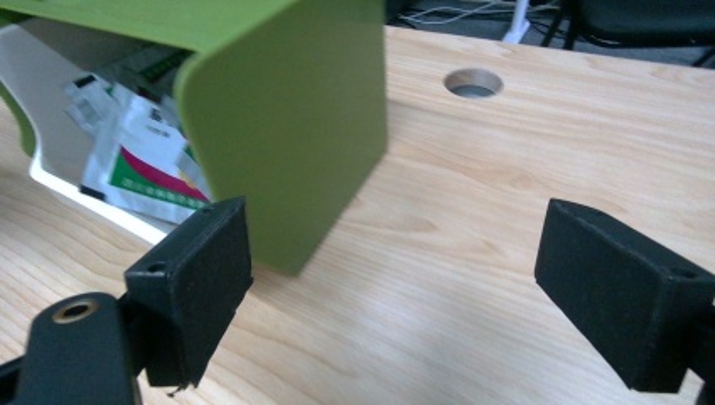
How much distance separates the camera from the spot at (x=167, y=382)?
I'd say 6.7cm.
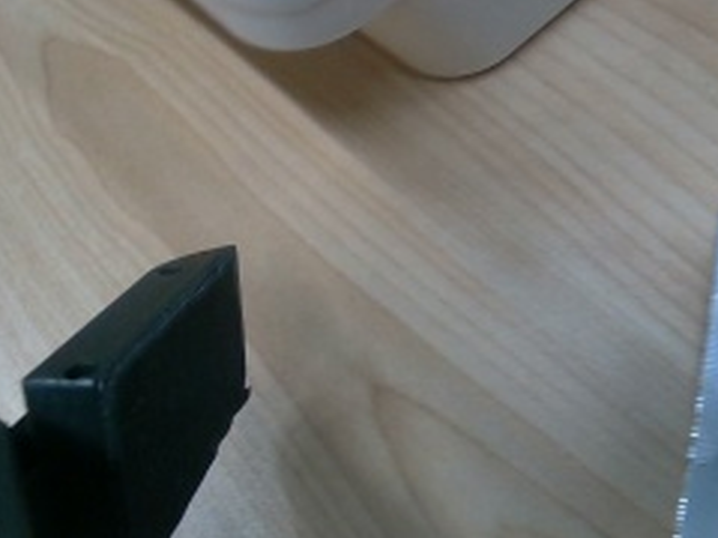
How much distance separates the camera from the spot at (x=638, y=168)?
I'd say 12.7cm.
